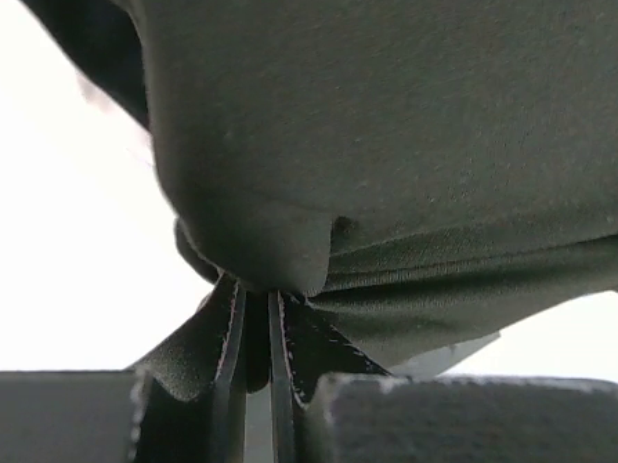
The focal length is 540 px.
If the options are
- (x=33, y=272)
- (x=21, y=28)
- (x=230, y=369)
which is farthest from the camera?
(x=33, y=272)

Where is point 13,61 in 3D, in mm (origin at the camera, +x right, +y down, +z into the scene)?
(-122, -69, 207)

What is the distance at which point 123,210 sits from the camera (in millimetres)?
265

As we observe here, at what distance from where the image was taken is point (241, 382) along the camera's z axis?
70 millimetres

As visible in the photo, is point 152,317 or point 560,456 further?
point 152,317

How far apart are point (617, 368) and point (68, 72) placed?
510 millimetres

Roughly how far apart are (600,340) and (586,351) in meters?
0.015

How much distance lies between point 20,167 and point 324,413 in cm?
24.6

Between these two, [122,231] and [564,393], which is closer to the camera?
[564,393]

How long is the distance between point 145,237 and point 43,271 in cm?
5.7

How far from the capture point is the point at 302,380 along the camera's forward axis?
0.072 m

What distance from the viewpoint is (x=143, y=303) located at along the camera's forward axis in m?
0.305

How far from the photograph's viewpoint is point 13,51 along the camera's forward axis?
8.07 inches

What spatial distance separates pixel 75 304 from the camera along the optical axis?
291 mm

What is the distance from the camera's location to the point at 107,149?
24.3cm

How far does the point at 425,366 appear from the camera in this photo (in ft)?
1.312

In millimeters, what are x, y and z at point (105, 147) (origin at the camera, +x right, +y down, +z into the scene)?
(-96, -39, 242)

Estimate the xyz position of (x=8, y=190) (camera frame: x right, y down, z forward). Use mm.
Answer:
(-142, -19, 239)

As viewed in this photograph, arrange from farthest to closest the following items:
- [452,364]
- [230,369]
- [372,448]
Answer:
[452,364]
[230,369]
[372,448]

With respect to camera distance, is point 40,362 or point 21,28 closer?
point 21,28

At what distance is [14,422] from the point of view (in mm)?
29

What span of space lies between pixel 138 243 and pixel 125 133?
0.065m

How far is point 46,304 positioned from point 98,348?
4.7 cm
